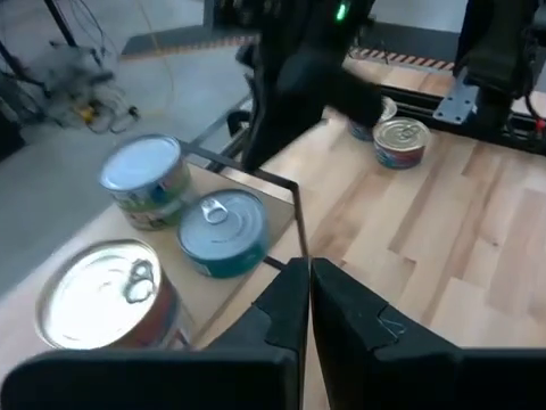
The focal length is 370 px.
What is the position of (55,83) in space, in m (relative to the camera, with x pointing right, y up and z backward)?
(-1.734, 0.964, -2.925)

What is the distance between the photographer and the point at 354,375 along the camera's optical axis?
64mm

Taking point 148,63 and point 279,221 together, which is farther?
point 148,63

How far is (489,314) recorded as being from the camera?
1.384ft

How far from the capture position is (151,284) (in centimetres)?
24.7

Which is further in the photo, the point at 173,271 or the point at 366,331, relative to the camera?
the point at 173,271

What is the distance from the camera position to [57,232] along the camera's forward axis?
6.027 feet

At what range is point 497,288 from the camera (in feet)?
1.447

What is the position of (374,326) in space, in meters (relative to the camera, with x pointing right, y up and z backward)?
(0.018, -0.021, -0.065)

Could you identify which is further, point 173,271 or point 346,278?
point 173,271

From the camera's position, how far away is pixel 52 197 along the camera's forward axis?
2028 millimetres

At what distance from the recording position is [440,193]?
554mm

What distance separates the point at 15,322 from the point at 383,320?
0.385 meters

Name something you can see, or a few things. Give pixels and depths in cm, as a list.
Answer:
- teal tin (224, 231): 33.7 cm
- golden-lidded tin (108, 298): 24.4 cm

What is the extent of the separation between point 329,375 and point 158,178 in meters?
0.300

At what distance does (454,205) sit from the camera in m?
0.535

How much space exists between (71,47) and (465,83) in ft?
11.051

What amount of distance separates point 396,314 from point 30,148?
111.99 inches
